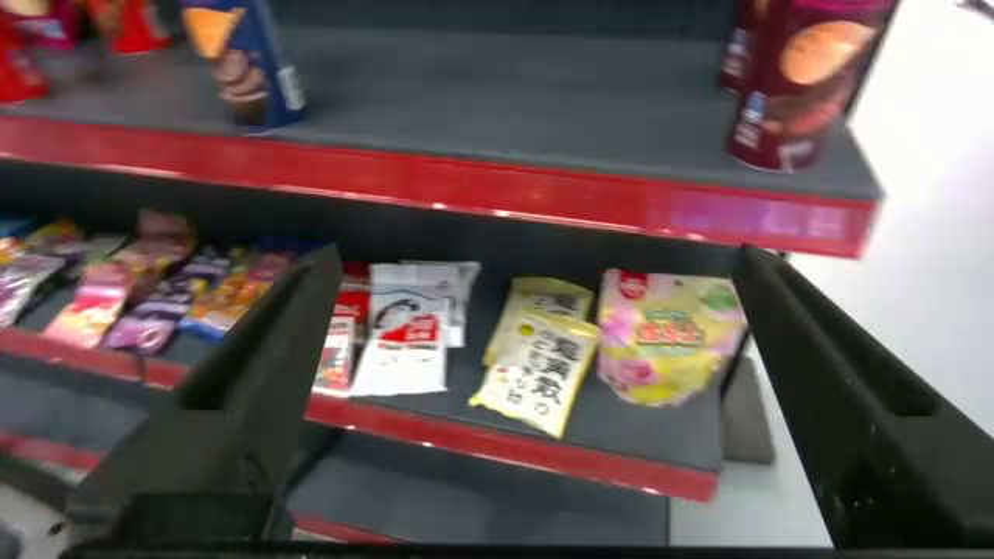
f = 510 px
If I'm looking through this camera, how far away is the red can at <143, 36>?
Estimated at 0.613 m.
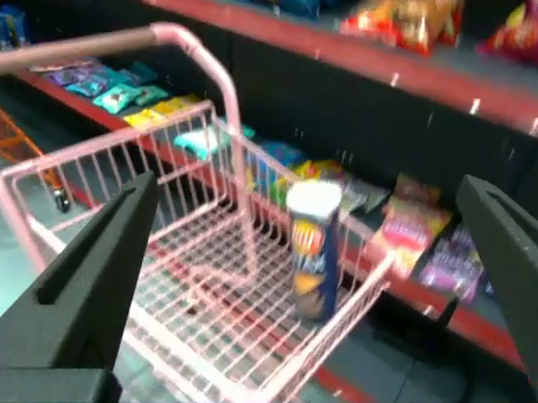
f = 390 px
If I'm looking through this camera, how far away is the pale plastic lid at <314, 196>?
Estimated at 0.475 m.
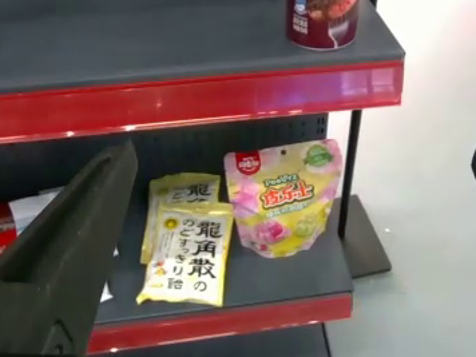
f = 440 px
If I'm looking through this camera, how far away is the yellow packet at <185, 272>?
Estimated at 0.706 m.
